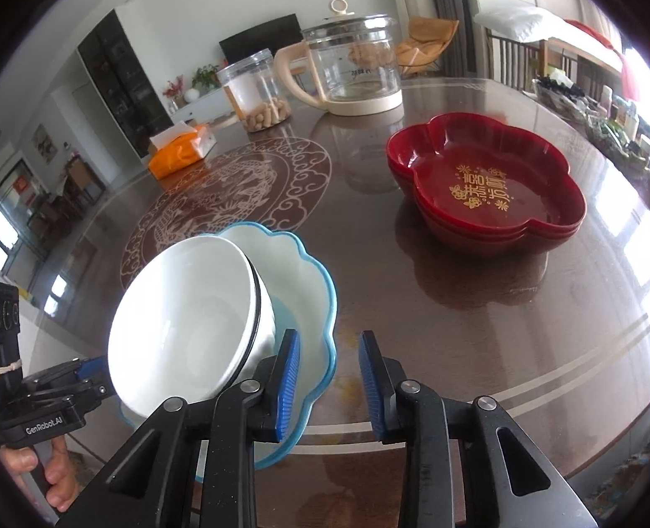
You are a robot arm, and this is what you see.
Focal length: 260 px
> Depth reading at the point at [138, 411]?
8.8 centimeters, roughly.
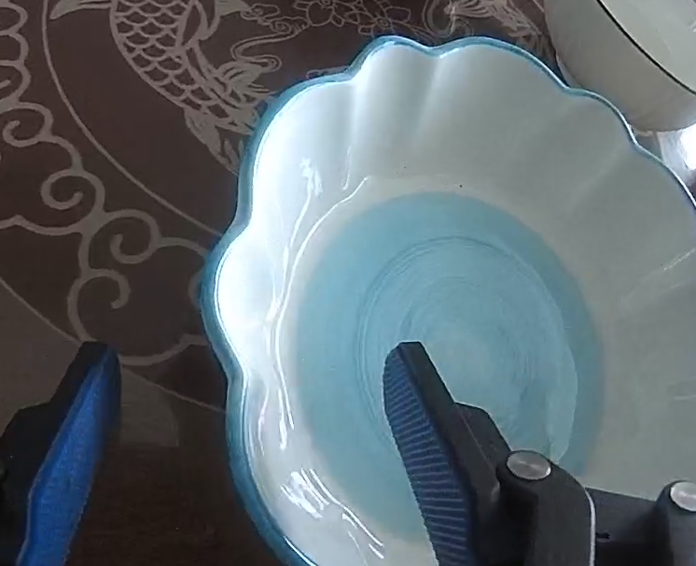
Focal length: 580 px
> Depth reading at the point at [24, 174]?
15.4 centimeters, roughly.
